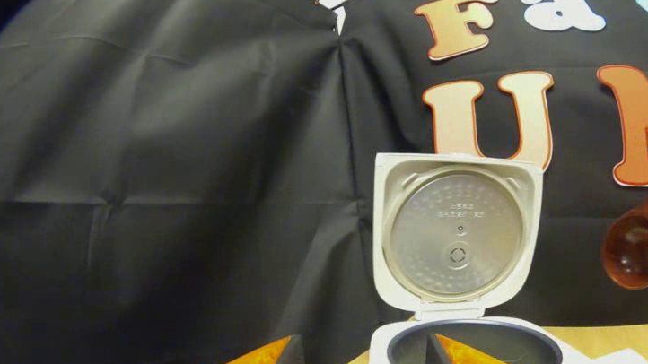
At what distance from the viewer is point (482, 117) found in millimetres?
635

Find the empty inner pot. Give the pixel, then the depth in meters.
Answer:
[497,342], 0.287 meters

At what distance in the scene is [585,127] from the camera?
0.425 m

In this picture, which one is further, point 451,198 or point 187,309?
point 187,309

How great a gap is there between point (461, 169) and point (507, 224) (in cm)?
11.7

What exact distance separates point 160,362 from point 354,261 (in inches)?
25.56

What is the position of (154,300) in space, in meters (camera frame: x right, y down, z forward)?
(-0.375, 0.268, 0.490)

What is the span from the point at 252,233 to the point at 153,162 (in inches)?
12.54

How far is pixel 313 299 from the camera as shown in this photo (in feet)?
2.454

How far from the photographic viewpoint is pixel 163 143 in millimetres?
559

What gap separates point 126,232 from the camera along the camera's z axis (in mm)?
475

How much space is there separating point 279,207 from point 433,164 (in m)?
0.501

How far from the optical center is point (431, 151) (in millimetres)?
784

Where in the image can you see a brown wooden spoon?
[639, 247]

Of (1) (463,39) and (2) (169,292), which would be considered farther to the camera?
(1) (463,39)

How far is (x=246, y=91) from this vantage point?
74.3cm

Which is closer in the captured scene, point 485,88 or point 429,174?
point 429,174

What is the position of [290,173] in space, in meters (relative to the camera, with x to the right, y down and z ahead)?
(-0.097, -0.029, 0.823)

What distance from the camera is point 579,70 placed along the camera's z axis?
423 millimetres
